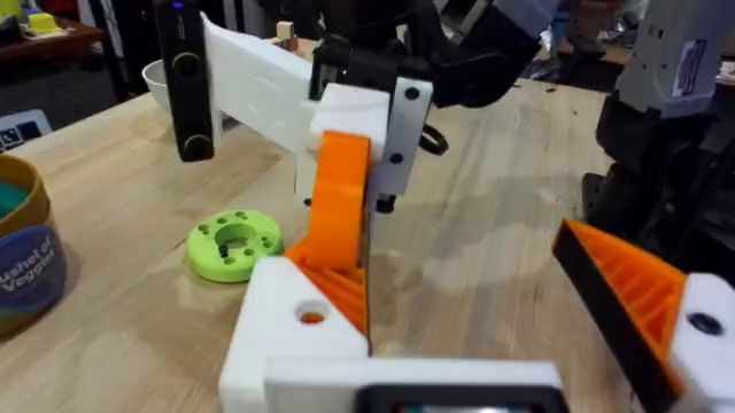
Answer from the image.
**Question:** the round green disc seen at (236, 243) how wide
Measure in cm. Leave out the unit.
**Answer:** 8.7

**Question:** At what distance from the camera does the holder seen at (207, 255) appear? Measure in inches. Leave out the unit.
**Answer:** 14.8

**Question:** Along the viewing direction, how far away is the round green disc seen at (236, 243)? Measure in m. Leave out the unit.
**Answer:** 0.414

